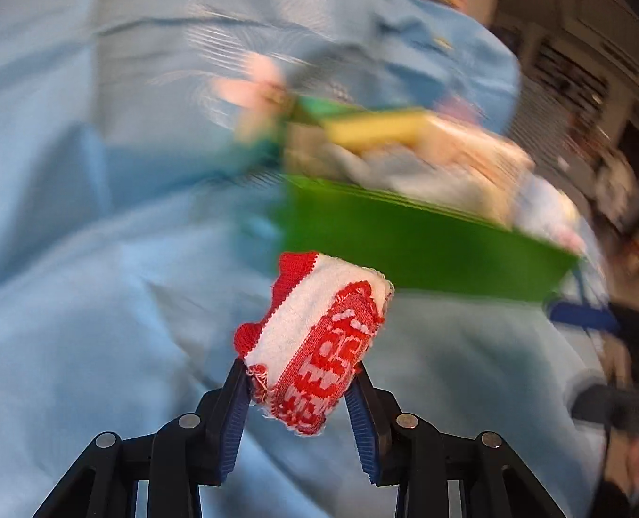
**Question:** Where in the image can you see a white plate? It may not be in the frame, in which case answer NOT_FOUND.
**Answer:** NOT_FOUND

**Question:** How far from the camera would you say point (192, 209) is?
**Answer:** Approximately 22.7 cm.

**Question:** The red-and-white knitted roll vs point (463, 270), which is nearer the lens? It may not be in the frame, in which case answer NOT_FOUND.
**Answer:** The red-and-white knitted roll.

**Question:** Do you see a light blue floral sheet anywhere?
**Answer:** Yes.

